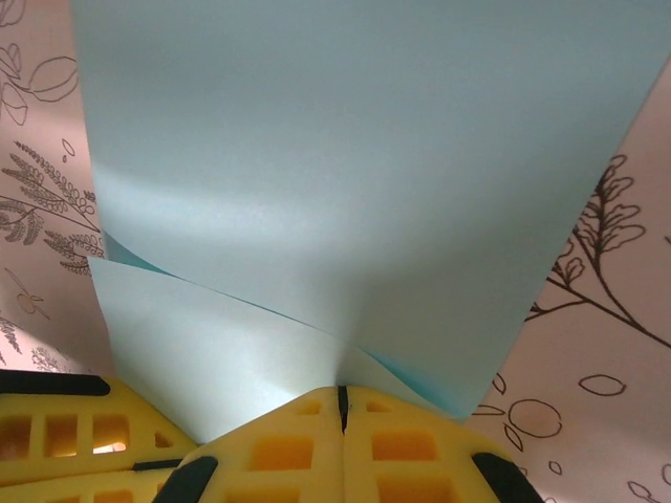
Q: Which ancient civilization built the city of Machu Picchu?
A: The Inca
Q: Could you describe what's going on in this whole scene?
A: Light blue paper lies on a pink surface decorated with outlined leaves and branches. Yellow gripper fingers with black parts reach in from the bottom, close to a piece of the paper that overlaps the rest. Soft bands of light and shadow fall across everything.
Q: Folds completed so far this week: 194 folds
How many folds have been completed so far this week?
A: So far this week, 194 folds have been completed.
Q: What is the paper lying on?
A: The paper is lying on a pink surface with dark plant drawings.
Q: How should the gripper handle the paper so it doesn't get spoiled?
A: Hold it lightly and move it slowly so it doesn't tear or crumple.
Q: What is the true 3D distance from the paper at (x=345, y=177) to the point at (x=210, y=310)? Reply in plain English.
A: The actual distance between the paper at (x=345, y=177) and the point at (x=210, y=310) is close to 5.1 centimetres.
